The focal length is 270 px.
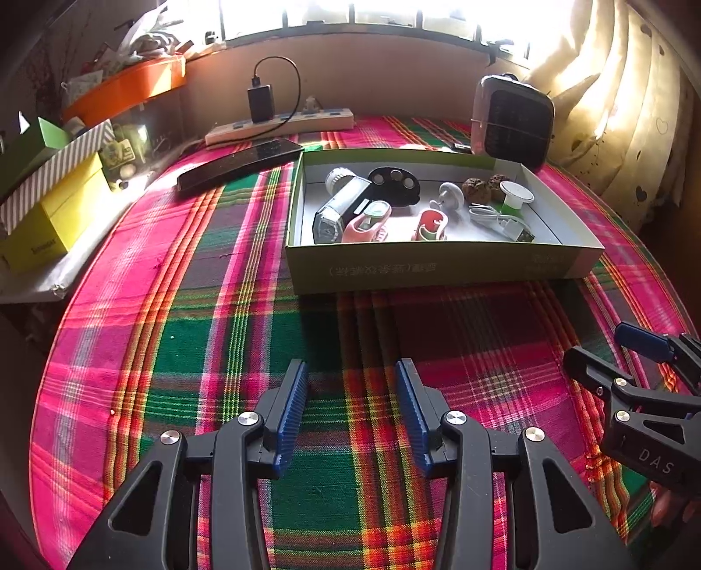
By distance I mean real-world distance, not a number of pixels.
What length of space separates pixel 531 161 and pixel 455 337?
310 millimetres

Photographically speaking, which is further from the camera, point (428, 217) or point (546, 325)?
point (428, 217)

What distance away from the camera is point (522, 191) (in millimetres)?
191

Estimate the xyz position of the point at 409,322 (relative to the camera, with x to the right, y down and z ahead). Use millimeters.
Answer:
(32, 14, 146)

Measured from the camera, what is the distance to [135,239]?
0.678 ft

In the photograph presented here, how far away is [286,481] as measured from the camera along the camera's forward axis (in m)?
0.094

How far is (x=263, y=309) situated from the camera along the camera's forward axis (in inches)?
5.98

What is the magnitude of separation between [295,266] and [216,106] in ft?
1.892

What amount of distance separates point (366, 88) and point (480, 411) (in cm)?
59.5

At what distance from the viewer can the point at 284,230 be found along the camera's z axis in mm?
199

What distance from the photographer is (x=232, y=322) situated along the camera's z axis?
0.146m

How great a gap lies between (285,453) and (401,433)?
0.186 ft

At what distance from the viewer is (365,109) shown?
479 millimetres

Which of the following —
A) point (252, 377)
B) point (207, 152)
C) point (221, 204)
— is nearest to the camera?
point (252, 377)

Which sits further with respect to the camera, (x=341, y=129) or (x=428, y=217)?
(x=341, y=129)

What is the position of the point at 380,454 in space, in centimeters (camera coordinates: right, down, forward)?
(1.3, 6.8, 10.2)

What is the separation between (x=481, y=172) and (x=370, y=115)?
1.131 feet

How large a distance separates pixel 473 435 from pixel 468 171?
0.262m

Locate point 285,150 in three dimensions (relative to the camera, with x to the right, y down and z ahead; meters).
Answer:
(-0.080, -0.180, 0.289)

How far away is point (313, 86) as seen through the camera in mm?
435

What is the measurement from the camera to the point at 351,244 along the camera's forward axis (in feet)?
0.423

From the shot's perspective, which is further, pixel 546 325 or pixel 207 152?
pixel 207 152

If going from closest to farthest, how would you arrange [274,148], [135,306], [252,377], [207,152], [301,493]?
[301,493]
[252,377]
[135,306]
[274,148]
[207,152]
